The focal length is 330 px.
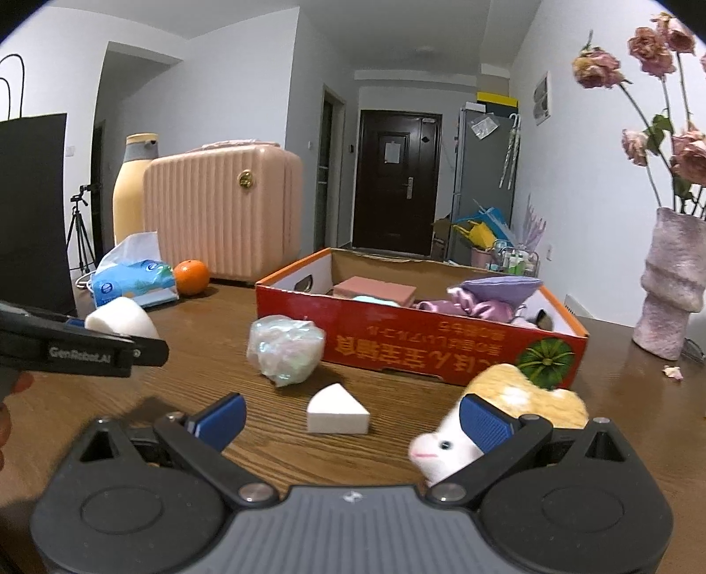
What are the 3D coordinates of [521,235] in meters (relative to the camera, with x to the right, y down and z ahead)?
(1.284, -0.640, 2.228)

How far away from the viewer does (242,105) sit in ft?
7.890

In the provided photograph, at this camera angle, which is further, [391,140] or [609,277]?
[391,140]

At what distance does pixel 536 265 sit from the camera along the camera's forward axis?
1799 mm

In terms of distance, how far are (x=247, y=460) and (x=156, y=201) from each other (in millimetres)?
535

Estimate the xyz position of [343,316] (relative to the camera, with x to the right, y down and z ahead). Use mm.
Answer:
(-10, -2, 301)

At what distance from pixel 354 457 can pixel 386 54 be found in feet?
14.636

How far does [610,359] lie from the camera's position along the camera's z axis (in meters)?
0.361

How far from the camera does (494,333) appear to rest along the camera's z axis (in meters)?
0.268

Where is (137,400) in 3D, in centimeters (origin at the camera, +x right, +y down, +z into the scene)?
(-19.1, 7.1, 23.8)

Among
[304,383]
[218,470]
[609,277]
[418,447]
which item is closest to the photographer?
[218,470]

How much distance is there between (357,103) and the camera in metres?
4.067

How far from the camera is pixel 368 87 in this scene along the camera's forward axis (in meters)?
3.956

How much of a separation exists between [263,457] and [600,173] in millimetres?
1479

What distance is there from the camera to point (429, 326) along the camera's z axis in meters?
0.282

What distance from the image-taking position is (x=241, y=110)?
242.5 centimetres

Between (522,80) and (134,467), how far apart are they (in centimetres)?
331.9

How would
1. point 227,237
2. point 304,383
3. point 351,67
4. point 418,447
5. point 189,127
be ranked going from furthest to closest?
1. point 351,67
2. point 189,127
3. point 227,237
4. point 304,383
5. point 418,447

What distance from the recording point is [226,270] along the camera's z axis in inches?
20.77

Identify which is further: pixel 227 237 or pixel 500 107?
pixel 500 107

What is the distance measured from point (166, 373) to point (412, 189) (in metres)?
4.718

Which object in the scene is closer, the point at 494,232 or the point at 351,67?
the point at 494,232

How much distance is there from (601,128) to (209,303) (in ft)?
4.950
